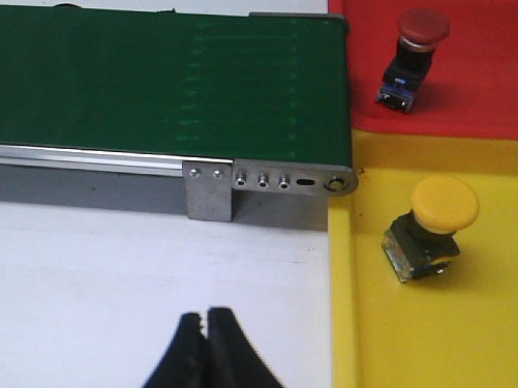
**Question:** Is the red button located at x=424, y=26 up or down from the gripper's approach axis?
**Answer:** Up

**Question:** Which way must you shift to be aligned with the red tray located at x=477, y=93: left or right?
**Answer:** Right

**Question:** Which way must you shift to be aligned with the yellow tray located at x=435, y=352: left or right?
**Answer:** Right

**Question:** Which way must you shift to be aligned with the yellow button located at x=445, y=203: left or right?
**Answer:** Right

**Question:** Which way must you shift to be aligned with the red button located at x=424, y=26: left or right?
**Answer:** Right

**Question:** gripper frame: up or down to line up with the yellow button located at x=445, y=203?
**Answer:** Down

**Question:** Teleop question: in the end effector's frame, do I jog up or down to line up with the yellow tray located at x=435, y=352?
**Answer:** Down

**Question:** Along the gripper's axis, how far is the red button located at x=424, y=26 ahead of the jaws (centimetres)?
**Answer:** About 31.0cm

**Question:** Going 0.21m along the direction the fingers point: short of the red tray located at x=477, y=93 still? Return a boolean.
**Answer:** True

